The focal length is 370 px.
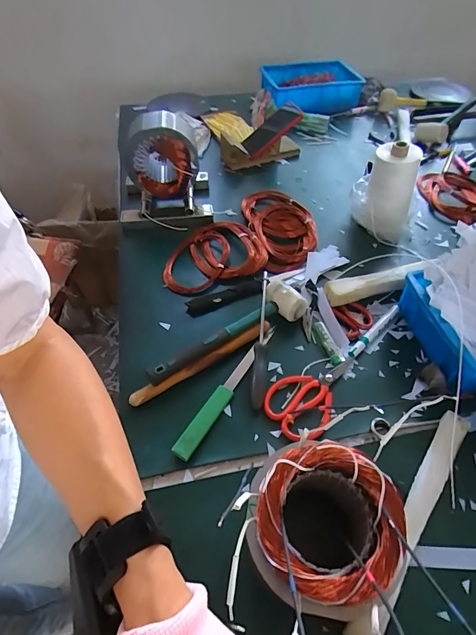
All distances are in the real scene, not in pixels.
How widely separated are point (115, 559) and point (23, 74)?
1.752 metres

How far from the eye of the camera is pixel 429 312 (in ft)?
1.814

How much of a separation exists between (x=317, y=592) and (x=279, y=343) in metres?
0.363

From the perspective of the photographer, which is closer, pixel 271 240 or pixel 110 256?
pixel 271 240

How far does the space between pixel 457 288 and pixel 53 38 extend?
148.8 cm

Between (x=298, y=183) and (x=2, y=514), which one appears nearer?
(x=2, y=514)

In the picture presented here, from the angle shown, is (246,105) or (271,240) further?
(246,105)

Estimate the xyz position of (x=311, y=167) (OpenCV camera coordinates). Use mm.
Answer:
(187, -383, 956)

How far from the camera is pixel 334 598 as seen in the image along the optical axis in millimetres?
301

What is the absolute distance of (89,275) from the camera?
1210mm

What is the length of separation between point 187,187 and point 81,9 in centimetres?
89.2

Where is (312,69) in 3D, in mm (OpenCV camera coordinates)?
(243, -804, 1212)

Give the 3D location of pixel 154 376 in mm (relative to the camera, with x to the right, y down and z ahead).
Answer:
(-120, 84, 539)

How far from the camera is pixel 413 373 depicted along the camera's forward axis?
0.581m

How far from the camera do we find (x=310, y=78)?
111.6cm

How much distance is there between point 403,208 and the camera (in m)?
0.745

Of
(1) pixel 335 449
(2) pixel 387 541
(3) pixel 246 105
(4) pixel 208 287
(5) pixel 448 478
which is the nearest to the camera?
(2) pixel 387 541

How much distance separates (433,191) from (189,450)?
818 mm

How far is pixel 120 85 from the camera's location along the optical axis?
4.283ft

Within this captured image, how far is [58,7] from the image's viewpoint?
3.924 ft

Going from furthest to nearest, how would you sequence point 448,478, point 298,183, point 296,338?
1. point 298,183
2. point 296,338
3. point 448,478

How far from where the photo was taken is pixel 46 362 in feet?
0.914

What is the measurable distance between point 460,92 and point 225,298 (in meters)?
1.252
